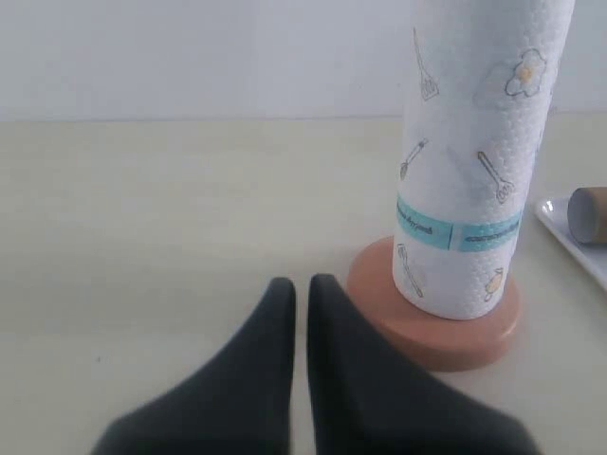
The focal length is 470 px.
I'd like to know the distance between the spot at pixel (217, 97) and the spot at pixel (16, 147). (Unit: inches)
~10.6 inches.

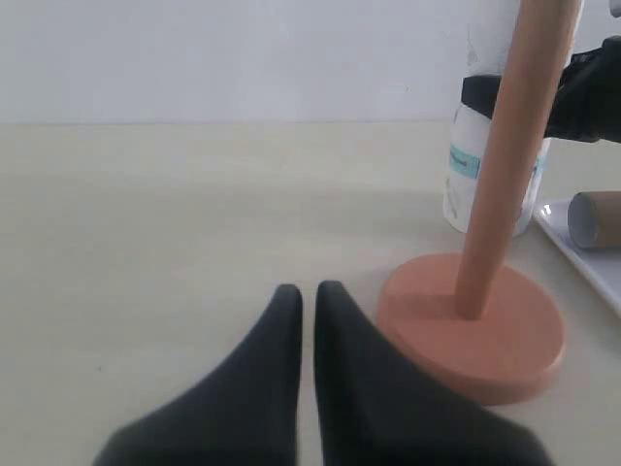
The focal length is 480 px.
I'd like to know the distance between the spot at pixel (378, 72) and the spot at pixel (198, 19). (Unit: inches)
~9.5 inches.

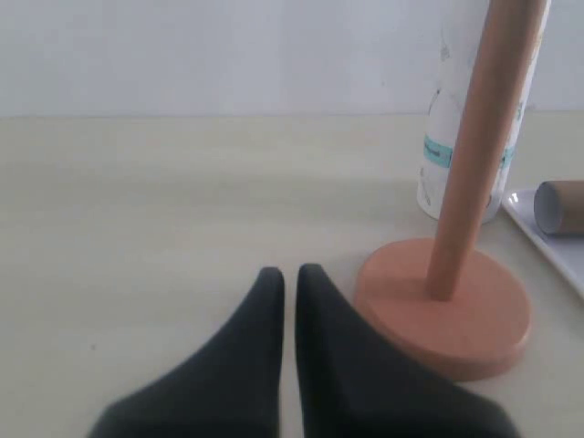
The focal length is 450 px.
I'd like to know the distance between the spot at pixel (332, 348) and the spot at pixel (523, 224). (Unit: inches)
~16.6 inches.

